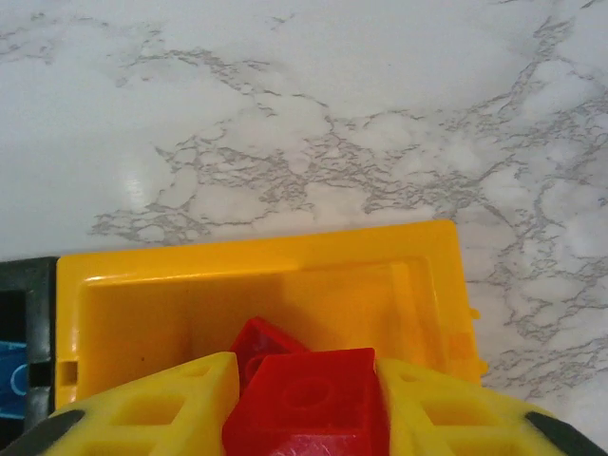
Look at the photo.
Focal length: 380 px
how far away is the red lego near (313, 389) from the camera in this shot
Reply in plain English.

It's about 8 centimeters away.

Which would the camera see as farther away: pixel (509, 370) or pixel (298, 249)? Reply in plain English.

Pixel (509, 370), it's more distant.

Under 4 centimeters from the camera, pixel (454, 287)? Write 1 for yes and 0 for no.

0

